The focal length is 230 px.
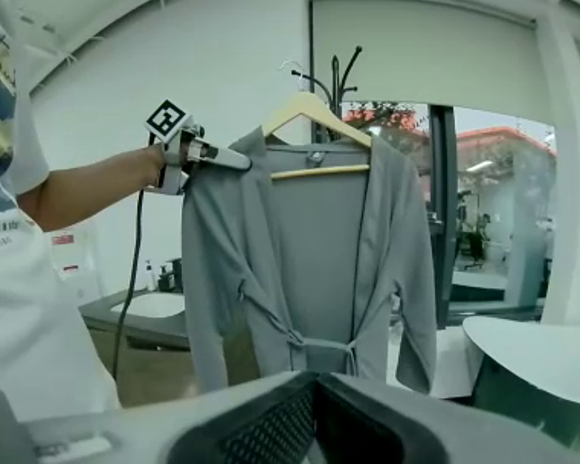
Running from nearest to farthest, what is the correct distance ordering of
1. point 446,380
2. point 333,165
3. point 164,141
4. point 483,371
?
point 164,141
point 333,165
point 483,371
point 446,380

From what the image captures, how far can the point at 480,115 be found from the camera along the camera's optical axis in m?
1.048

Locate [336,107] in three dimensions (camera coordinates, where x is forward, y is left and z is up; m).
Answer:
(0.775, -0.158, 0.450)

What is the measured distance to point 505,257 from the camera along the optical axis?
3.643 ft

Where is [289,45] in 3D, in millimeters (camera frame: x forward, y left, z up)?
(1017, 26, 946)

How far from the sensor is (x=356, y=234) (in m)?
0.434

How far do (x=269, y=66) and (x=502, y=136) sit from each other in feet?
4.593

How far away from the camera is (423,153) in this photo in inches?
45.69

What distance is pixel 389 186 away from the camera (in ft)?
1.395

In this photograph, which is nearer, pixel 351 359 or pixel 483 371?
pixel 351 359

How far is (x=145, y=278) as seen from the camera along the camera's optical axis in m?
1.167

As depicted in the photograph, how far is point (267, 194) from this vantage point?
41.4 centimetres

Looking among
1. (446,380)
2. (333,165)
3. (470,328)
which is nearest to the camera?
(333,165)

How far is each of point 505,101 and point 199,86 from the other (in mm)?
1713

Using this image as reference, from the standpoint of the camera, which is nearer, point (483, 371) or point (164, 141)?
point (164, 141)

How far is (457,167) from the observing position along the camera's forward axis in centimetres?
105.7

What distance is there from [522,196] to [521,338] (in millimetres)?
893

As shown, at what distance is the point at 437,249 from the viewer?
1.183 m

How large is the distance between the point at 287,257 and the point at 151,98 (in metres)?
1.372

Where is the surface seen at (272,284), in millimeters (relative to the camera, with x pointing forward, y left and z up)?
(401, 32, -92)

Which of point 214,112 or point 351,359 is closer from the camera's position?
point 351,359

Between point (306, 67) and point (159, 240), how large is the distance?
1.187 m

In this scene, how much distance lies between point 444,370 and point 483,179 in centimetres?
112.8
